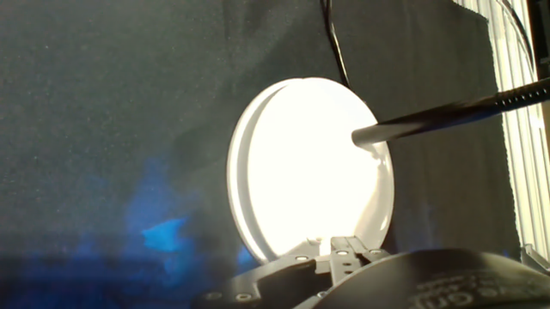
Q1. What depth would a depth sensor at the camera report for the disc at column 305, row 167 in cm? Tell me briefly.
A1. Roughly 24.9 cm.

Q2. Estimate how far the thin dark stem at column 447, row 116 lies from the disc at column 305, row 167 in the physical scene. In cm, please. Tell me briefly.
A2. 8.8 cm or so.

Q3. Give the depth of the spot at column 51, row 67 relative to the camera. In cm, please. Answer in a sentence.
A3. I'd estimate 18.4 cm.

